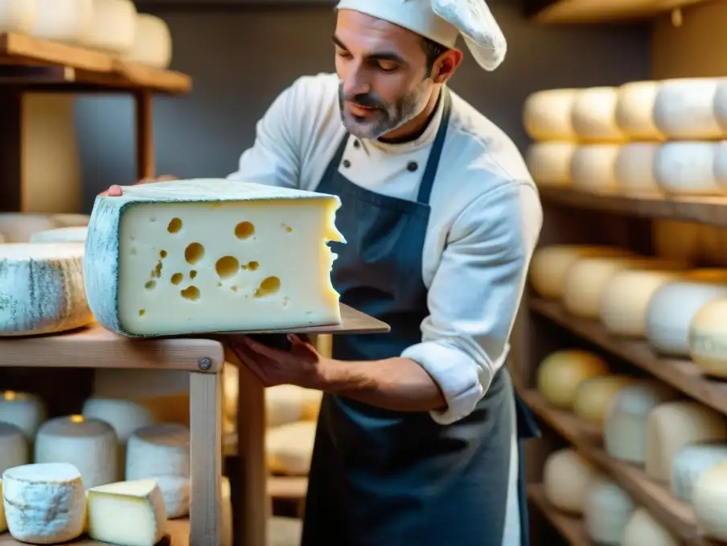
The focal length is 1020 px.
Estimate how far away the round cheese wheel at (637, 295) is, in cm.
279.9
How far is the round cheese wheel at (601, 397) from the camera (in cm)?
312.1
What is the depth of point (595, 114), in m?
3.111
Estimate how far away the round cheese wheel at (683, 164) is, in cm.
247.5
